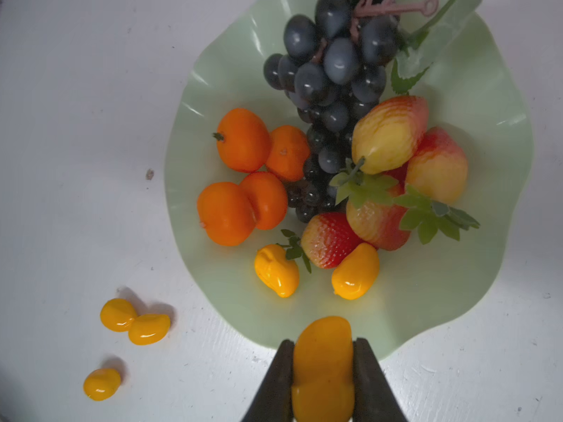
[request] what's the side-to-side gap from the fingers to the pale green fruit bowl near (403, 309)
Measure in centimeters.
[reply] right by 5.1
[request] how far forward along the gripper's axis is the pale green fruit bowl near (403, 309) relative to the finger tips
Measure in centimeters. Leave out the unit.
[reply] 3.4
